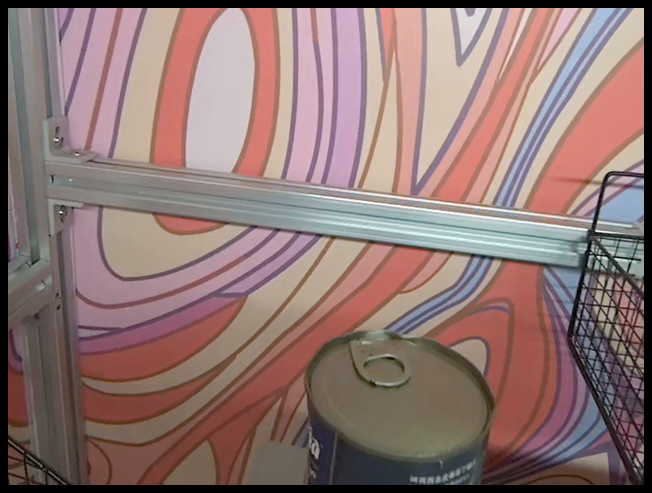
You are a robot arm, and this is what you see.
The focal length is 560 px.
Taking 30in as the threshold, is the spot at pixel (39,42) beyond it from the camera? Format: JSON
{"estimate": false}

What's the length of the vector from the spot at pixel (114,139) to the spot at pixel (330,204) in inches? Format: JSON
{"estimate_in": 8}

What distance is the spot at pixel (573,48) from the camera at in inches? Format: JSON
{"estimate_in": 16}

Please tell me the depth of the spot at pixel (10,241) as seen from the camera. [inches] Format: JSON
{"estimate_in": 19}

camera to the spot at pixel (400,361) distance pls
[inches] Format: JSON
{"estimate_in": 10}

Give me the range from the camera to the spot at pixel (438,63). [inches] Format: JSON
{"estimate_in": 17}

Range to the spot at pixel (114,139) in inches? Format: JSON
{"estimate_in": 19}

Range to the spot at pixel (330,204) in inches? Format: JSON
{"estimate_in": 17}

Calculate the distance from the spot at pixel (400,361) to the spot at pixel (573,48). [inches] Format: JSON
{"estimate_in": 12}

